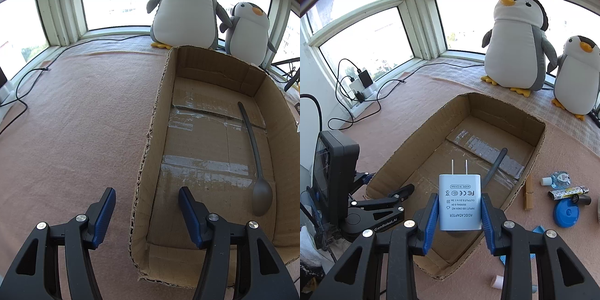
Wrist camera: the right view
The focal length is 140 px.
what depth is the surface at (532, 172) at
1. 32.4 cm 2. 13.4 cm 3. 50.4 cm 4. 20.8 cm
4
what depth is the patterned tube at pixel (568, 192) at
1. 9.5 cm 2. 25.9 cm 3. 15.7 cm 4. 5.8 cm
3
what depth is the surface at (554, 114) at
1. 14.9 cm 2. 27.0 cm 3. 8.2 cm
2
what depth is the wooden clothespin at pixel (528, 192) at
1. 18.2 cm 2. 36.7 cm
1
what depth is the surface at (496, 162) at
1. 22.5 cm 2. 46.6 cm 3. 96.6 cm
1
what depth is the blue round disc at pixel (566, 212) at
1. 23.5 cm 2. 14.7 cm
2
